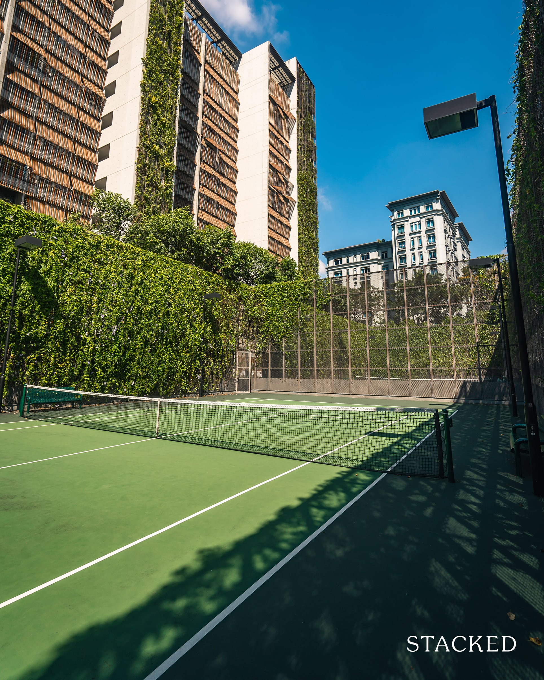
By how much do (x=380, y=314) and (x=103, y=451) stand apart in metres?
19.8

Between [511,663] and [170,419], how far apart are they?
480 inches

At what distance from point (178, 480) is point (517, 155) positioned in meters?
11.9

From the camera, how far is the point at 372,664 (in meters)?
2.38

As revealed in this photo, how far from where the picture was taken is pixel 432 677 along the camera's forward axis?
231 centimetres

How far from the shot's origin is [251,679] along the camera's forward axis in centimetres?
225

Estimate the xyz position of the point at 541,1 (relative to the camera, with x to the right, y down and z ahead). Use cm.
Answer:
(414, -520, 543)

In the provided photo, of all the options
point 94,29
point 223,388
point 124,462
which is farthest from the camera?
point 94,29

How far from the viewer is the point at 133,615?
9.25ft

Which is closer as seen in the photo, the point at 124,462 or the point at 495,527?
the point at 495,527

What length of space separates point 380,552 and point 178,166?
48581 mm

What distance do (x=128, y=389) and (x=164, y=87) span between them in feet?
129

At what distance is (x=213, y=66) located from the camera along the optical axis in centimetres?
5103

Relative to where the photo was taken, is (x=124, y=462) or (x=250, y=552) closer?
(x=250, y=552)

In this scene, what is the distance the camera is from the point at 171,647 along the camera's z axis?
2.49 meters

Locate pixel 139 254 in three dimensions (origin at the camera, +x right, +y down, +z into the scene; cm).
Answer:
(-660, -427, 1756)

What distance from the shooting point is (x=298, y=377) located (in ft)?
86.3

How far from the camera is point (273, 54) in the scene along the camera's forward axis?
56969mm

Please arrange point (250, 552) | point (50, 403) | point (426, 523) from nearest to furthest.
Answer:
point (250, 552) → point (426, 523) → point (50, 403)

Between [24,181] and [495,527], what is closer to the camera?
[495,527]

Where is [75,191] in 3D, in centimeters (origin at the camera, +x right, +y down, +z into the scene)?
(-2091, -1582, 3756)

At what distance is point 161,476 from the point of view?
250 inches

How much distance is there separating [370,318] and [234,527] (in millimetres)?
21595
